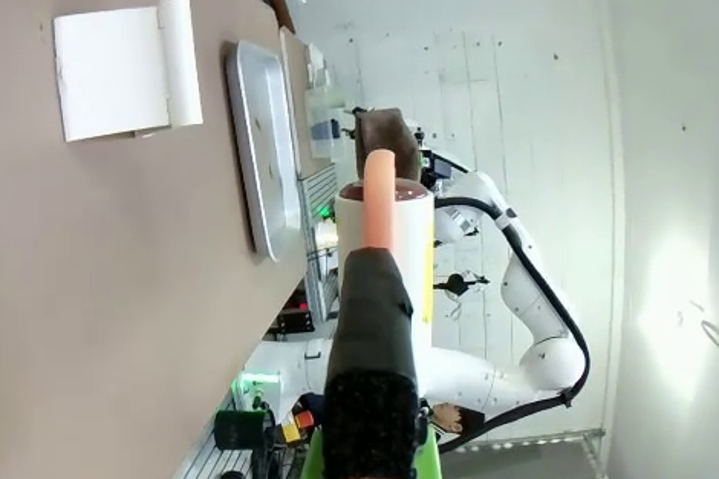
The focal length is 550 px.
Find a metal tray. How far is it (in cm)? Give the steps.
Pixel: (262, 80)
Endpoints: (250, 43), (281, 248)
Span in the image = sqrt((281 - 250)^2 + (248 - 43)^2) = 207 px
Actual span ≈ 36.9 cm
Distance from the camera = focal length * actual span / span in the image = 550 * 36.9 / 207 = 98.0 cm
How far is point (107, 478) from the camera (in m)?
0.405
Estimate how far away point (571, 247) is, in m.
3.936
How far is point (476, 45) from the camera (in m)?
3.677
